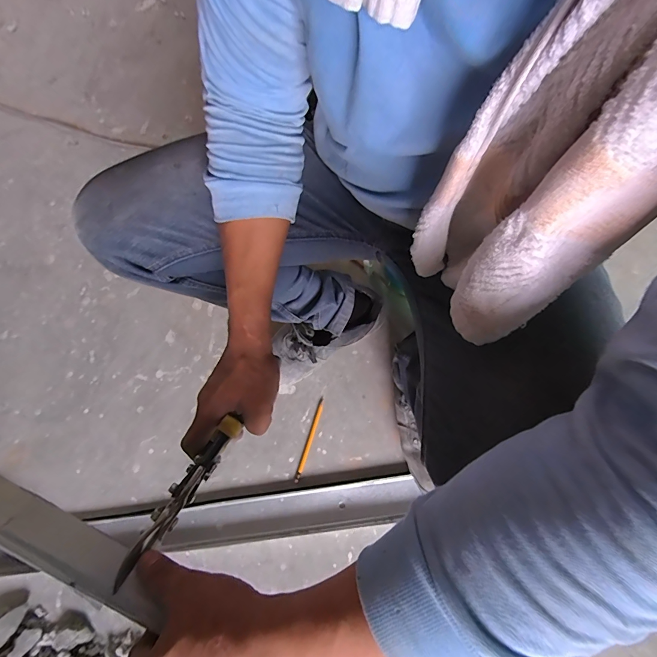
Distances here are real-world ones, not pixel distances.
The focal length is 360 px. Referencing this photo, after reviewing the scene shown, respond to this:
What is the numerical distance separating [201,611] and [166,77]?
1255 millimetres

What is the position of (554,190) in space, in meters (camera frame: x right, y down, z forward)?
(0.106, -0.065, 0.168)

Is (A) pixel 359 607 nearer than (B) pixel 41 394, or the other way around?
(A) pixel 359 607

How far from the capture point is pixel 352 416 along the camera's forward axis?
71.1 cm

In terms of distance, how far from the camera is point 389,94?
0.248 metres

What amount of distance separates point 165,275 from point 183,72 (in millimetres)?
911

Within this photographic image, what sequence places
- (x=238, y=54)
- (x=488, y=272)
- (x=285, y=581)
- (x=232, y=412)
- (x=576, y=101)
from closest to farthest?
(x=576, y=101) < (x=488, y=272) < (x=238, y=54) < (x=232, y=412) < (x=285, y=581)

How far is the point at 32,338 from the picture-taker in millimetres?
809

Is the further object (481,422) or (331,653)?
(481,422)

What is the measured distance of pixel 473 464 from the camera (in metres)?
0.215

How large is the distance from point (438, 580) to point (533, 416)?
5.68 inches

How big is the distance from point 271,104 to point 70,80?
43.06 inches

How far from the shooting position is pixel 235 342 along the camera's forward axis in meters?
0.362

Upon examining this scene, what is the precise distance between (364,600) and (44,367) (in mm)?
880

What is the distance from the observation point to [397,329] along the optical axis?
0.761 meters

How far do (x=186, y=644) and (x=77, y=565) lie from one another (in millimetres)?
120

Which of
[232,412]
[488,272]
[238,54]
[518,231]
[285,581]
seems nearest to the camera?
[518,231]

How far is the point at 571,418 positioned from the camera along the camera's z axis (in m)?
0.194

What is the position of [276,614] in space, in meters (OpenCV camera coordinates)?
(-0.031, 0.172, 0.215)

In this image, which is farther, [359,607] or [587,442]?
[359,607]

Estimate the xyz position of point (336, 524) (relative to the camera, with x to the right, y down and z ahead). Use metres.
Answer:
(0.015, 0.362, 0.657)

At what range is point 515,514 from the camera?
0.552 ft

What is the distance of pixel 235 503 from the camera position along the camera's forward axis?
686mm
